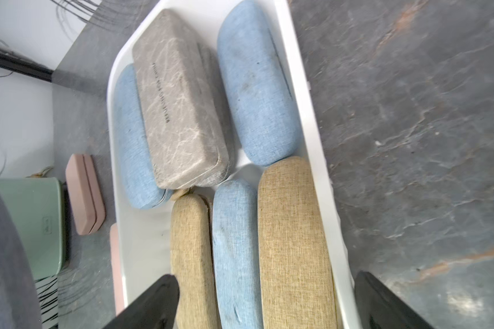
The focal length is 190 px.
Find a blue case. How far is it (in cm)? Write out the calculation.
Position in the image: (145, 195)
Opposite edges: (115, 85), (153, 206)
Size in pixels = sqrt((153 - 115)**2 + (206 - 85)**2) = 127 px
Real size ~ 14.2 cm
Distance = focal length * real size / size in pixels = 190 * 14.2 / 127 = 21.2 cm
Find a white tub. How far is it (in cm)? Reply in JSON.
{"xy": [143, 226], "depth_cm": 24.6}
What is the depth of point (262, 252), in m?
0.168
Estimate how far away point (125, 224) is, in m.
0.232
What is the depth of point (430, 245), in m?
0.142
